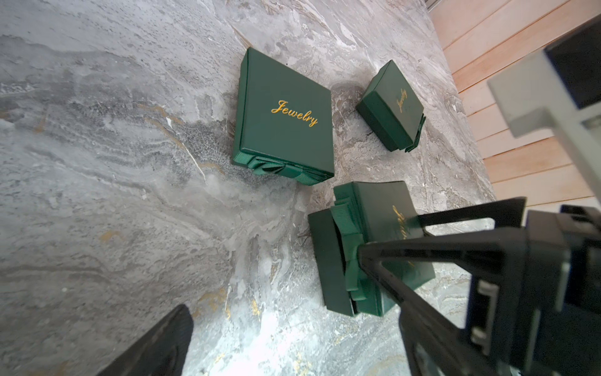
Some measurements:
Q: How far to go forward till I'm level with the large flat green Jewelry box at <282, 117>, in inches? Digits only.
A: 4.3
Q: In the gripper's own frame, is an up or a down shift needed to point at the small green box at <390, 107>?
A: up
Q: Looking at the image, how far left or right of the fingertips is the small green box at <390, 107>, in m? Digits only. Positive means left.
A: -0.116
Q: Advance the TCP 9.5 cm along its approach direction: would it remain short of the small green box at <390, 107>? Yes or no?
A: yes
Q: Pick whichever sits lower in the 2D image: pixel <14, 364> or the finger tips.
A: pixel <14, 364>
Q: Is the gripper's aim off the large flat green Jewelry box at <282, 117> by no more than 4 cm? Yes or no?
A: no
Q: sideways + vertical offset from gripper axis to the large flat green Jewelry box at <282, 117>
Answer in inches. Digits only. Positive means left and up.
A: (0.4, 2.5)
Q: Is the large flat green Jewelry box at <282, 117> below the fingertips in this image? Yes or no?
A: no
